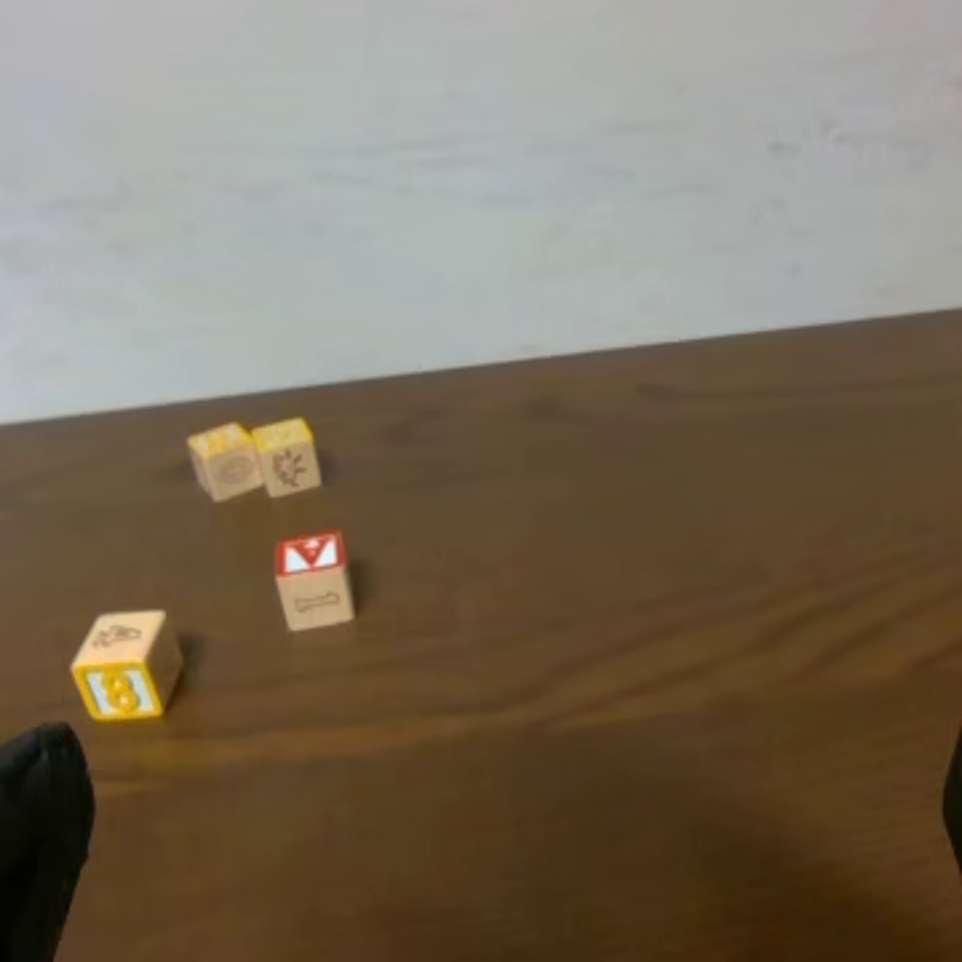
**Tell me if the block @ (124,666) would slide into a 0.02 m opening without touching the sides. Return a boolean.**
False

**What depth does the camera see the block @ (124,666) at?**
Maybe 0.333 m.

